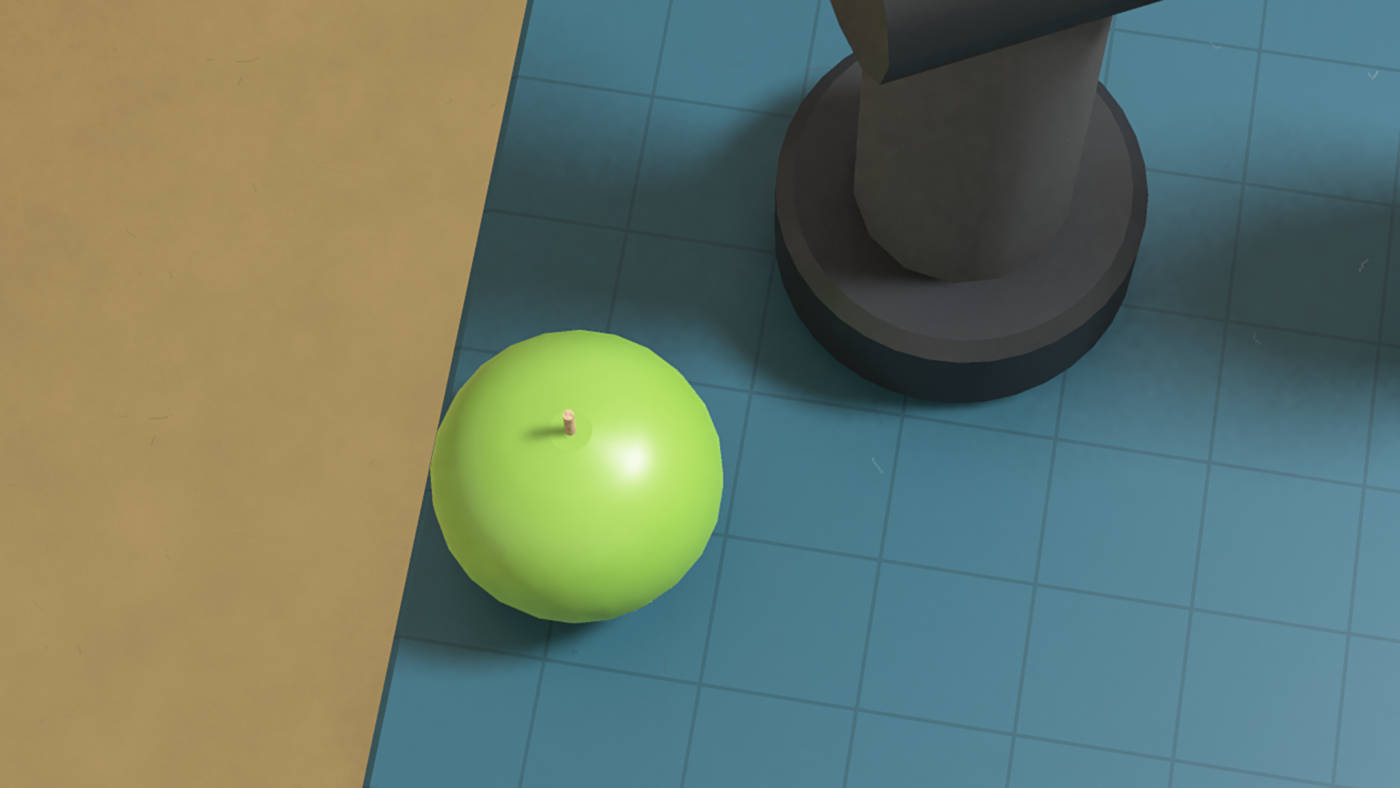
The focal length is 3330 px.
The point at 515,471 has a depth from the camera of 0.7 m.
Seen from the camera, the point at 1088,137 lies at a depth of 0.8 m.
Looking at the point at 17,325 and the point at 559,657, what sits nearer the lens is the point at 559,657.
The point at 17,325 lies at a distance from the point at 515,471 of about 0.9 m.
